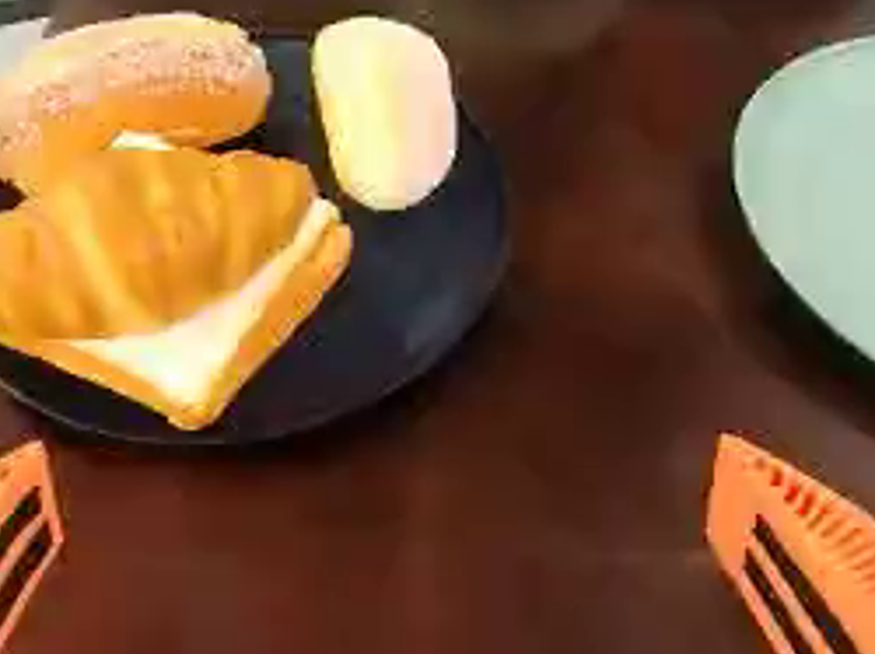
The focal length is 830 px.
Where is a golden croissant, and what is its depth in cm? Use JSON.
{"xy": [92, 260], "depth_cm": 28.4}
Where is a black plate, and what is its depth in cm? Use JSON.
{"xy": [442, 278], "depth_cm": 36.3}
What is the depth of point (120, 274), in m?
0.285
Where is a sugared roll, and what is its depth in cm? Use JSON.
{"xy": [124, 85], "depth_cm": 37.2}
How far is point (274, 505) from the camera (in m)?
0.309
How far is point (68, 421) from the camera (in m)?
0.315
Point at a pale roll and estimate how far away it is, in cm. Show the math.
Location: (390, 113)
Edges: (320, 113), (456, 113)
Span in pixels = 456 - 320 = 136 px
True span ≈ 6.1 cm
Distance from the camera = focal length × true span / span in pixels = 830 × 6.1 / 136 = 37.2 cm
